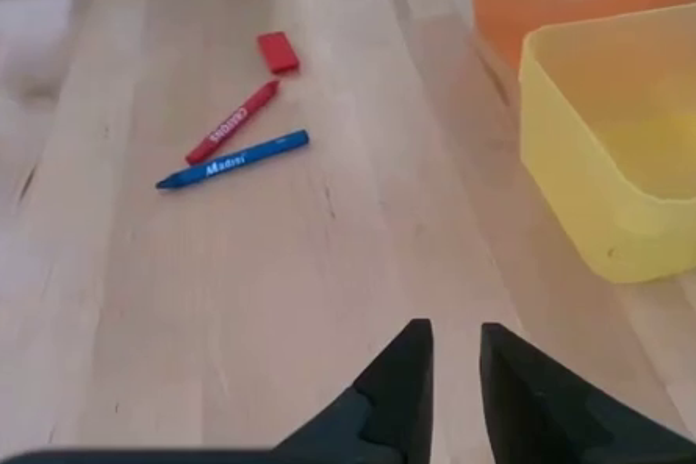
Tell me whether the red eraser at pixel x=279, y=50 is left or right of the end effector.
Left.

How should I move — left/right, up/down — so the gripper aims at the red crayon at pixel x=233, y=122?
Left by 122 mm; up by 28 mm.

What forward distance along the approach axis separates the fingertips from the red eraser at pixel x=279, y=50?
286 mm.

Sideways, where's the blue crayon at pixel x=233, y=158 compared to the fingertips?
Left by 114 mm.

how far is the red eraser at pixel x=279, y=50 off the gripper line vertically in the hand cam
Up by 71 mm.

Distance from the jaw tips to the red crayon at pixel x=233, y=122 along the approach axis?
221 mm.

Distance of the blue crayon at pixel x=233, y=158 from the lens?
285 mm.

